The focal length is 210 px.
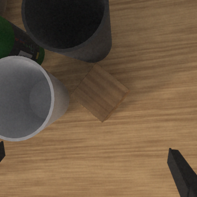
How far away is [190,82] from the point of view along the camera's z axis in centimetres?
25.6

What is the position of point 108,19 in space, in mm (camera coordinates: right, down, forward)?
(9, -67, 180)

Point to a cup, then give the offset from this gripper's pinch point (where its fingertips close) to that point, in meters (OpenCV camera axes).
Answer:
(70,27), offset (-0.028, -0.109, 0.161)

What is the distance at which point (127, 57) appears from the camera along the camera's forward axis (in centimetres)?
27.0

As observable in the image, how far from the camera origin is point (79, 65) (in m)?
0.282

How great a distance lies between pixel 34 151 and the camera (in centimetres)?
29.2

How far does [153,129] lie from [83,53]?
134 mm

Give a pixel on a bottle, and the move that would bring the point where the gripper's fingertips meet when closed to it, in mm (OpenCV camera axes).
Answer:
[1,39], offset (-87, -80, 109)

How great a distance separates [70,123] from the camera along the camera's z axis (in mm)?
283

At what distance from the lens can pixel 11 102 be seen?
259 millimetres

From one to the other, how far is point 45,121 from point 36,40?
74 millimetres

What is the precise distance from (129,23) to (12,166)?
24.8 cm

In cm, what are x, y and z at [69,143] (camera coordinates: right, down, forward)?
(-3.8, 5.9, 28.3)

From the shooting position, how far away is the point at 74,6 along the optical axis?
0.231 meters

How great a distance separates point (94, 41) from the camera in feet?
0.574

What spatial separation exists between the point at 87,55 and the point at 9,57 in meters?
0.076
